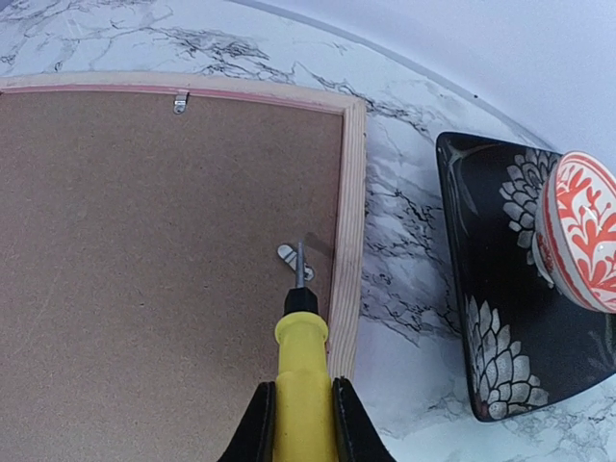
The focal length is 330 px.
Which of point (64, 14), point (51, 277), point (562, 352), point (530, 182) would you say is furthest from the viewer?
point (64, 14)

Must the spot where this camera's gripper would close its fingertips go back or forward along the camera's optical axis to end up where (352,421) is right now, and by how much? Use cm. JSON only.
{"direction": "back", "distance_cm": 2.6}

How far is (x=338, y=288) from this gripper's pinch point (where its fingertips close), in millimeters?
87

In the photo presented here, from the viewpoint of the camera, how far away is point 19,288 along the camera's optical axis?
0.151m

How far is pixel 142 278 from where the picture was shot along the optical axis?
165 millimetres

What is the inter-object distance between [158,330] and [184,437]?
58 mm

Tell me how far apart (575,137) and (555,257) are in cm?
20.0

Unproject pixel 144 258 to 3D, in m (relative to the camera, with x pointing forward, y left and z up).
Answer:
(0.169, 0.085, -0.016)

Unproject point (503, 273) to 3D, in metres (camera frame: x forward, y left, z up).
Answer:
(0.196, -0.139, -0.031)

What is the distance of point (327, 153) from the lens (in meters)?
0.206

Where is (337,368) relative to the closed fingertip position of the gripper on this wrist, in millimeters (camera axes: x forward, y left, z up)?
(73, -19, -23)

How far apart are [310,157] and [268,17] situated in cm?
17.5

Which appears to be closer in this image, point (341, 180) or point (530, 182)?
point (341, 180)

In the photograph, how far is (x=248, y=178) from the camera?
0.193 meters

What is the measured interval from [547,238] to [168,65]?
11.89 inches

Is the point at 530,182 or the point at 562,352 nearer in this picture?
the point at 562,352

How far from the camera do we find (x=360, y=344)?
0.588ft

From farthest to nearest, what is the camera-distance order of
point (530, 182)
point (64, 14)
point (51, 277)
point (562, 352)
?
point (64, 14), point (530, 182), point (562, 352), point (51, 277)

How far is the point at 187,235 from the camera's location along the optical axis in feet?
0.579

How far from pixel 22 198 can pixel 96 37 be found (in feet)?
0.606

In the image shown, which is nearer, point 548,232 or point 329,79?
point 548,232

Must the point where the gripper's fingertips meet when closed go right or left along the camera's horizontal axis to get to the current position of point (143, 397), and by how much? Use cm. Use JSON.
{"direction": "left", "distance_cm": 8.2}

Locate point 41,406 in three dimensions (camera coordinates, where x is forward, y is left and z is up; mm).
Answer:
(130, 147, -101)

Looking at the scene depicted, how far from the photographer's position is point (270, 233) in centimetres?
18.3

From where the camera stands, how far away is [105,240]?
0.169 metres

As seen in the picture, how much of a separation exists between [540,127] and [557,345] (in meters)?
0.218

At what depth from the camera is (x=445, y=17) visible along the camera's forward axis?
234 mm
